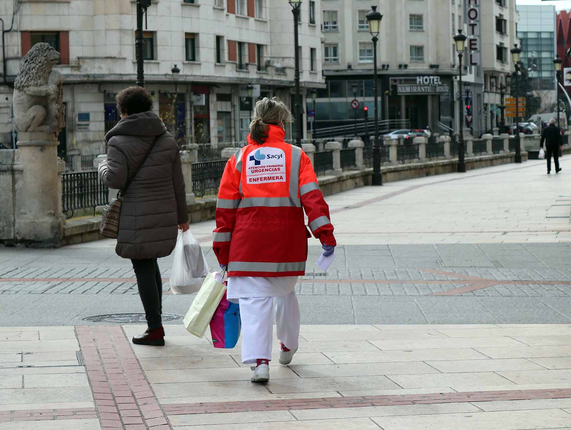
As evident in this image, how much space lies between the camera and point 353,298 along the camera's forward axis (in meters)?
9.26

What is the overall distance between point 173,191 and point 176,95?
28764 millimetres

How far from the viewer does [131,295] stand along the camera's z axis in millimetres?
9508

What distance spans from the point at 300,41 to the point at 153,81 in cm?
1478

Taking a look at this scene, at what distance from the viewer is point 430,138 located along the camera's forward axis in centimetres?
5678

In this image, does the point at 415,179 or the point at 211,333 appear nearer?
the point at 211,333

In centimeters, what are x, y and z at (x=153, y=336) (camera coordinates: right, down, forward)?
(-94, 86, 697)

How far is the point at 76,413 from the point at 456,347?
291cm

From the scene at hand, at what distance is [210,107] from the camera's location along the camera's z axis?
51.6 meters

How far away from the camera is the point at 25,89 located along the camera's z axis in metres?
13.1

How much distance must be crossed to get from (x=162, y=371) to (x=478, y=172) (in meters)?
34.9

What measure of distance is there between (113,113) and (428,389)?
4259 centimetres

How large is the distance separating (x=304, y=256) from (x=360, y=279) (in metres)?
4.44

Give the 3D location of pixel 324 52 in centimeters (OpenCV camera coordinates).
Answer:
(300, -1242, 7500)

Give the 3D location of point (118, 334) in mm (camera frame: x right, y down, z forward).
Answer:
(-1264, 903, 7414)

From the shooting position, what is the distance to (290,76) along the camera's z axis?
57.7 metres

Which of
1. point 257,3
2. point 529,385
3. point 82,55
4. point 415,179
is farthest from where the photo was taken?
point 257,3

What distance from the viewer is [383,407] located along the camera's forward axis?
17.3 feet

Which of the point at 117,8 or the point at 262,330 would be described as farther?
the point at 117,8

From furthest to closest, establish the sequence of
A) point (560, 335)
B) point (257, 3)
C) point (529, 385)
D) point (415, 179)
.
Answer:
point (257, 3), point (415, 179), point (560, 335), point (529, 385)

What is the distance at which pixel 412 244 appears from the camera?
1348 centimetres

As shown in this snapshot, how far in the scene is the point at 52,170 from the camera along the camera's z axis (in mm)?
13344
